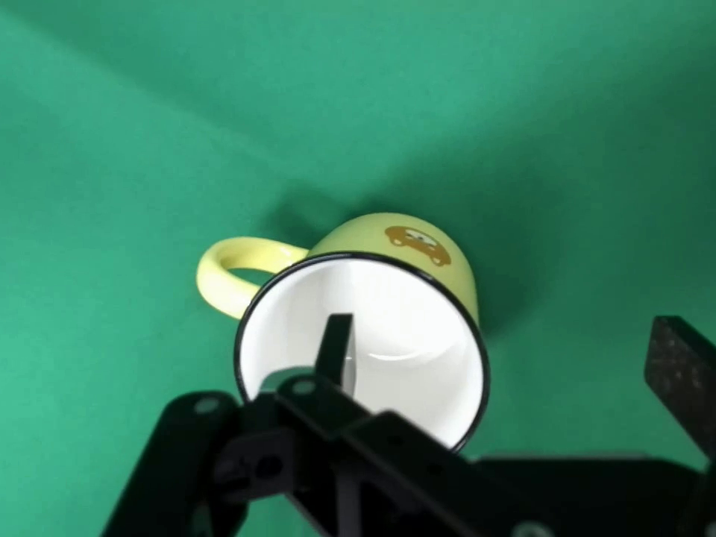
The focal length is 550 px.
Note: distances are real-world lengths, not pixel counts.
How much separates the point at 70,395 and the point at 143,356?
6.0 cm

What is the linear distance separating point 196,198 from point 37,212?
0.09m

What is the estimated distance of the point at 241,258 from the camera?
0.25 metres

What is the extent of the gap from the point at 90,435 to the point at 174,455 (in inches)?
11.78

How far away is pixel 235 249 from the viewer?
0.796ft

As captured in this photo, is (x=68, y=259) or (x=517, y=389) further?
(x=68, y=259)

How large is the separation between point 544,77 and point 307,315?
148 mm

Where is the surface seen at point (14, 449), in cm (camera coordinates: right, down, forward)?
(-21.9, 11.6, 37.0)

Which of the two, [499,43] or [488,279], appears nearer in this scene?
[499,43]

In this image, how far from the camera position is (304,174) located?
0.27 meters

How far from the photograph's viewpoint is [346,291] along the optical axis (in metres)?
0.27

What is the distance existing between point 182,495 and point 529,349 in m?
0.22

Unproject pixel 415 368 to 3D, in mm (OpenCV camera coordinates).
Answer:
(28, 49, 265)

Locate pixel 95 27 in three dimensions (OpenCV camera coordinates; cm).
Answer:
(-12.1, -11.2, 26.6)

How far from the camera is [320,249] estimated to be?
0.23 m

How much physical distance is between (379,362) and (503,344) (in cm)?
6.5

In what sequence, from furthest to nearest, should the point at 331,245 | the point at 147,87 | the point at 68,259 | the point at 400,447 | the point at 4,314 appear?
the point at 4,314
the point at 68,259
the point at 147,87
the point at 331,245
the point at 400,447

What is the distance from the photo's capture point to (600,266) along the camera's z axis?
0.25 meters

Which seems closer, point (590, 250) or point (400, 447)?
point (400, 447)

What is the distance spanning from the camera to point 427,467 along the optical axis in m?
0.08

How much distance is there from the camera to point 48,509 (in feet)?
1.25

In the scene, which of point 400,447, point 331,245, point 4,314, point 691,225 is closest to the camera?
point 400,447

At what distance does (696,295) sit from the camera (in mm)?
249
